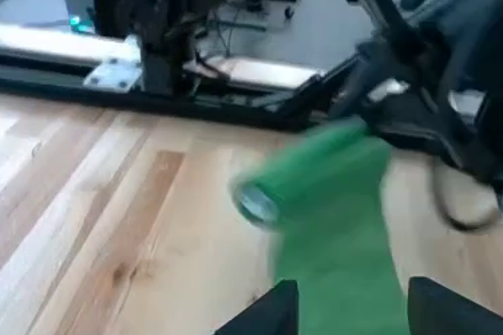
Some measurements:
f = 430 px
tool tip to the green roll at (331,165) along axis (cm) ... 18.9
